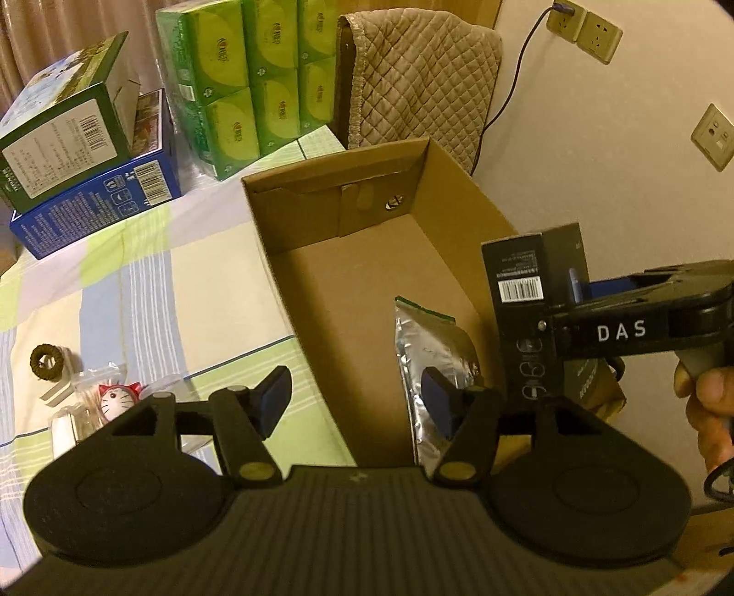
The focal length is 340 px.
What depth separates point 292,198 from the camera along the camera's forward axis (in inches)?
13.19

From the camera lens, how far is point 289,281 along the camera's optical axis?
384 millimetres

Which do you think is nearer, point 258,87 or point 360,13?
point 258,87

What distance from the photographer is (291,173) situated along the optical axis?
0.308 meters

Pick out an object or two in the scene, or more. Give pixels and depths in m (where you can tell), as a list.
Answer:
- carton (294,294): 0.377 m
- foil pouch (431,349)

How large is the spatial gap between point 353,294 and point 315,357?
8.7 centimetres

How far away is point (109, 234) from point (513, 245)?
49.9 cm

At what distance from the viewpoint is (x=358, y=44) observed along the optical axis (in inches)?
18.72

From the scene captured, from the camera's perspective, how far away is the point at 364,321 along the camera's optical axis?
37.1cm

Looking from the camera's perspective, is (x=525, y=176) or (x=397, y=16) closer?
(x=397, y=16)

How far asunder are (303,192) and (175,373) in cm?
23.4

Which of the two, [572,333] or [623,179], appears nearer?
[572,333]

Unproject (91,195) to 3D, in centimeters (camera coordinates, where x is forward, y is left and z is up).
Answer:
(34.7, 36.1, 12.9)

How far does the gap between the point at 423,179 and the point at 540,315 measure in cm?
28.2

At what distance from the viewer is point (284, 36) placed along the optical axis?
1.173 feet

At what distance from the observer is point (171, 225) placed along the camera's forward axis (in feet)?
1.355

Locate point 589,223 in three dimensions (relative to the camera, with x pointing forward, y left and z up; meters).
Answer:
(0.630, -0.519, 0.150)

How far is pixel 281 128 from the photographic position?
18.96 inches
